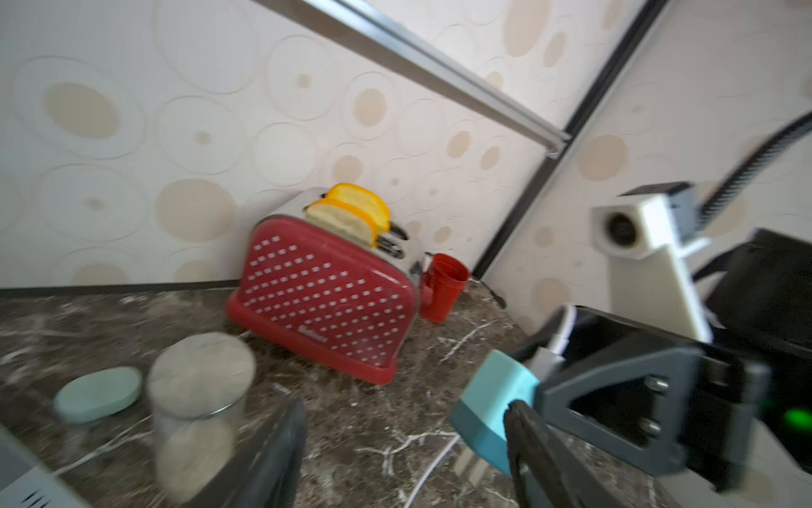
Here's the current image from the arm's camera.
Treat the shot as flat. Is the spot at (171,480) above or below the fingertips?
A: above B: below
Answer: B: below
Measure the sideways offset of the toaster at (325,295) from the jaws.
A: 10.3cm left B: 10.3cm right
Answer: A: 10.3cm left
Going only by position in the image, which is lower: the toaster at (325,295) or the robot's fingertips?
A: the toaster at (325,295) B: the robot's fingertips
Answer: B: the robot's fingertips
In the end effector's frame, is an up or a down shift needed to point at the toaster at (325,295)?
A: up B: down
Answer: B: down
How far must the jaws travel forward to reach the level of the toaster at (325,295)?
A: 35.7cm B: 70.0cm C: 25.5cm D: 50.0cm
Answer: C: 25.5cm
